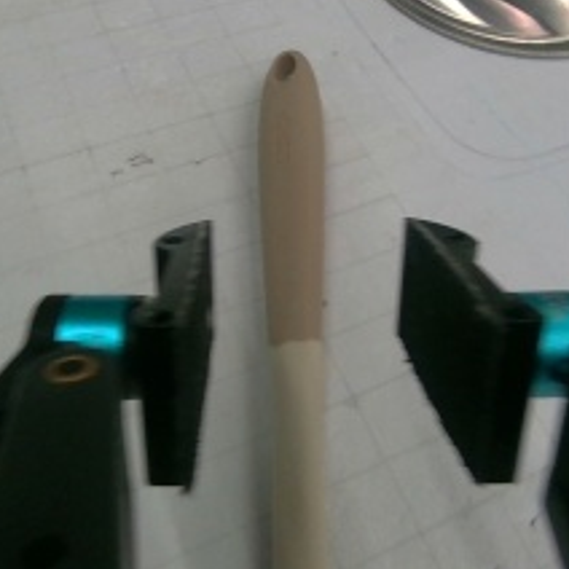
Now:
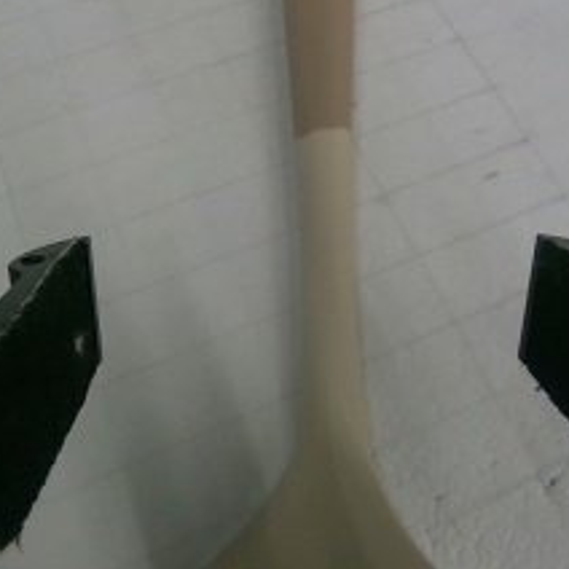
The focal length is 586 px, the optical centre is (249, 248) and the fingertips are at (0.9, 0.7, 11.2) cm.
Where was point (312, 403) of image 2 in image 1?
out of view
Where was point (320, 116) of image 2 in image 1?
[293, 327]
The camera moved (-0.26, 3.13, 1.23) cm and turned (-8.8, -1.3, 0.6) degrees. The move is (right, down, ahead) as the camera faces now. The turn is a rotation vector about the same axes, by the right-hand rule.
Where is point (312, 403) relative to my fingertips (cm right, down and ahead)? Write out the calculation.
In image 1: out of view, so can't triangulate
Estimated depth ~ 14.0 cm
Right of the camera = (x - centre x) * depth / focal length = (312 - 249) * 14.0 / 586 = 1.5 cm
Down from the camera = (y - centre y) * depth / focal length = (403 - 248) * 14.0 / 586 = 3.7 cm
From the fingertips = (right, down, depth) - fingertips = (1.5, 3.7, 14.0) - (0.9, 0.7, 11.2) = (0.6, 3.0, 2.8) cm
Between the fingers? no
